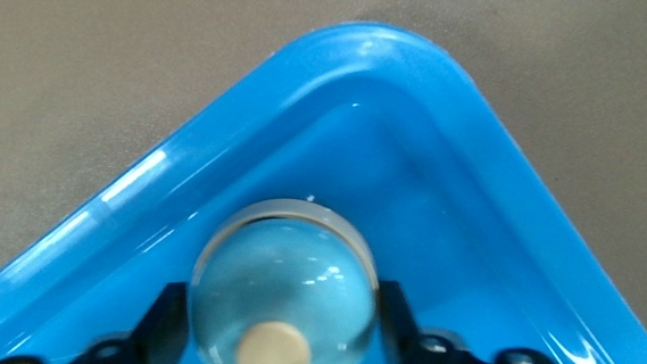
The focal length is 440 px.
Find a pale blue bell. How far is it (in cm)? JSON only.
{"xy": [281, 302], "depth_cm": 12.3}
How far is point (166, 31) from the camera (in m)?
0.152
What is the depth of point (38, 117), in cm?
16.0
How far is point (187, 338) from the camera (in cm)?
15.2
